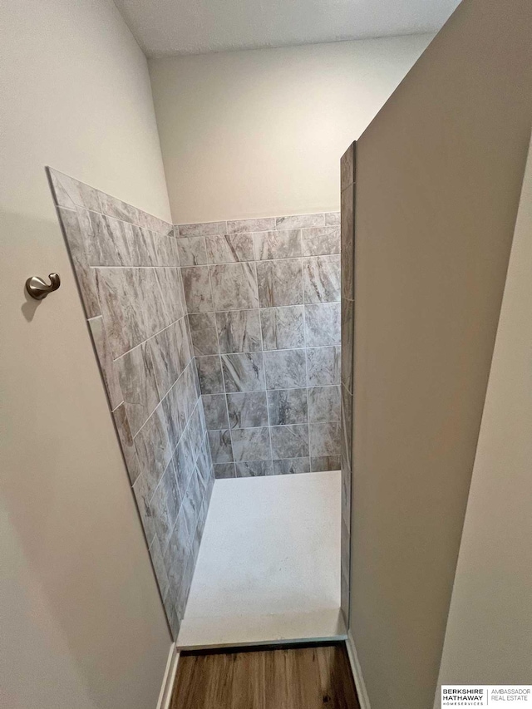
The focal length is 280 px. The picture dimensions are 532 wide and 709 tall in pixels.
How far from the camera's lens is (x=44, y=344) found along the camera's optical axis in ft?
1.98

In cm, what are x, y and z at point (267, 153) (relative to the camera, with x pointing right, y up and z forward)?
(1, 110, 156)

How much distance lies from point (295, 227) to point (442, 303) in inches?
55.4

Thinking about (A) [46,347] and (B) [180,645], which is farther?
(B) [180,645]

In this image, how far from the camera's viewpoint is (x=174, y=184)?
5.23ft

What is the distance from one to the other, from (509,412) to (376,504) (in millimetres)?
525

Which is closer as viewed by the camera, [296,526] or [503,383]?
[503,383]

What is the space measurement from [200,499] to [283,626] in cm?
72

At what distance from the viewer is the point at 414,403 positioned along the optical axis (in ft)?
1.64

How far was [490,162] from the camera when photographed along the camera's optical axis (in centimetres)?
30

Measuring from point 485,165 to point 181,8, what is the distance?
1572 mm

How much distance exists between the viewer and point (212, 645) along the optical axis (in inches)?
46.2

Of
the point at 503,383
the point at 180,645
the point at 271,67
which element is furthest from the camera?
the point at 271,67

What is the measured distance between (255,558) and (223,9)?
8.32ft

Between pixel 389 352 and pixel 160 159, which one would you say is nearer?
pixel 389 352

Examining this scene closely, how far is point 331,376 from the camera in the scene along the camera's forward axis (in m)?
1.86

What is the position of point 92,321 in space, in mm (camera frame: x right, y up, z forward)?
(-469, 90, 769)

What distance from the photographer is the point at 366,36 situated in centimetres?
141

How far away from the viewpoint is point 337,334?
70.6 inches

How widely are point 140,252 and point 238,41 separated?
1167 mm

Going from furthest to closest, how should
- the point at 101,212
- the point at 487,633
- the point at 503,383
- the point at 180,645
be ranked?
1. the point at 180,645
2. the point at 101,212
3. the point at 487,633
4. the point at 503,383

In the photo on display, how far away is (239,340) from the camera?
1809mm

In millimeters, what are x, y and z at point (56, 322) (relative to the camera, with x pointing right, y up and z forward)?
(-473, 73, 644)
